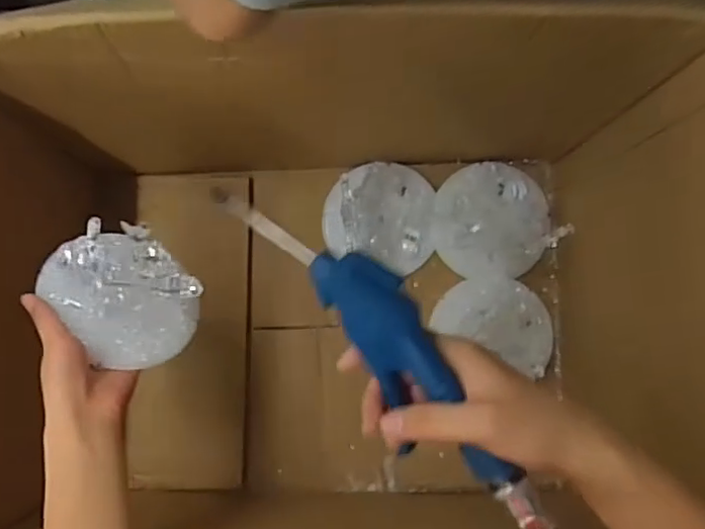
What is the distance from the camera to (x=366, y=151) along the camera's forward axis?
0.718m

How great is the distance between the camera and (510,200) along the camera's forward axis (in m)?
0.714

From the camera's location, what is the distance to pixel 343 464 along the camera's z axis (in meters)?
0.696

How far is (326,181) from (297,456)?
0.319m

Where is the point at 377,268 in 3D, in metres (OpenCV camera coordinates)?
(0.012, 0.003, 0.334)

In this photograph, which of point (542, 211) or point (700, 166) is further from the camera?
point (542, 211)

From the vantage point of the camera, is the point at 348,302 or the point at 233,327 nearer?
the point at 348,302

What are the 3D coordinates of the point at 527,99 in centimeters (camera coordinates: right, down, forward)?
(16.1, -15.4, 61.8)

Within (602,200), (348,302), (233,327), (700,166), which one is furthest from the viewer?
(233,327)

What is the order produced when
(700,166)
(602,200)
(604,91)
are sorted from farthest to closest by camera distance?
(602,200)
(604,91)
(700,166)

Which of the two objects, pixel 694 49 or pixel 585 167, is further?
pixel 585 167

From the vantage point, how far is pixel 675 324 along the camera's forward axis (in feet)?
1.657

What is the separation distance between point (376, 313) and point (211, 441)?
41.3 cm

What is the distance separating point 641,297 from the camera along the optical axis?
0.555 metres

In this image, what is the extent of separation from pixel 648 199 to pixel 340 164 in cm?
32.1

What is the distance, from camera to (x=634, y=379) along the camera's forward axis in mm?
559

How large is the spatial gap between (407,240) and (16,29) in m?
0.443

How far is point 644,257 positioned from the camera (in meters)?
0.554

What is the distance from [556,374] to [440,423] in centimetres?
43.6

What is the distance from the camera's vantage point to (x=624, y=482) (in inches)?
12.95

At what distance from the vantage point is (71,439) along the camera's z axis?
399 millimetres

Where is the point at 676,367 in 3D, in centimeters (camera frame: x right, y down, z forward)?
(24.1, 7.9, 50.0)

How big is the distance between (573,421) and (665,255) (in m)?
0.265
